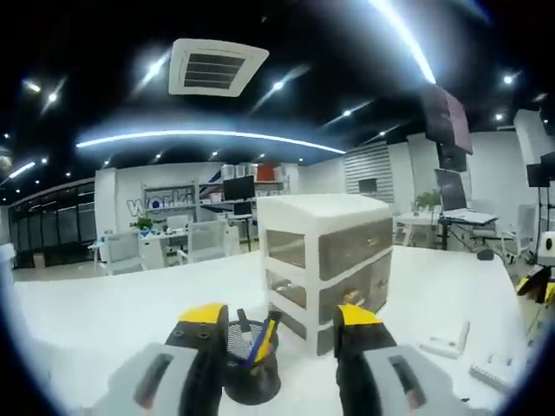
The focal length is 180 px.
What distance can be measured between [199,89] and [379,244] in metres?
2.368

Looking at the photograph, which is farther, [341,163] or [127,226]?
[341,163]

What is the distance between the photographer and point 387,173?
4351mm

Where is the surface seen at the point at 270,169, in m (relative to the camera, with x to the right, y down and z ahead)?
(-0.327, -1.580, 5.564)

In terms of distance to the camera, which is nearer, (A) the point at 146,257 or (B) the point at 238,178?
(A) the point at 146,257

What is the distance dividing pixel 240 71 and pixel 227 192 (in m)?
2.044

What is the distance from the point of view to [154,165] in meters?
4.059

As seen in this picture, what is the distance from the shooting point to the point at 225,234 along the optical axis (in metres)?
1.922

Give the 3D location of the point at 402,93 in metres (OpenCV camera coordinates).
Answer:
(2.101, -2.200, 2.059)

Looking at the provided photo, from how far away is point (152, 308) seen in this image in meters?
0.373

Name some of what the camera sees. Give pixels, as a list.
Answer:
- white desk (104, 303)
- black mesh pen cup (251, 362)

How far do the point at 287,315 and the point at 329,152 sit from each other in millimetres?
5700

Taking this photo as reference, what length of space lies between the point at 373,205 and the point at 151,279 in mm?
806

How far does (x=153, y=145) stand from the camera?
10.632 feet

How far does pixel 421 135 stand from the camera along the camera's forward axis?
3.439 metres

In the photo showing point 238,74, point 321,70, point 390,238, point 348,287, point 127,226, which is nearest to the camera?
point 348,287

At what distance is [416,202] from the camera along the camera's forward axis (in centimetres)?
276.0

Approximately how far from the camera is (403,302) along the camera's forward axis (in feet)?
1.089
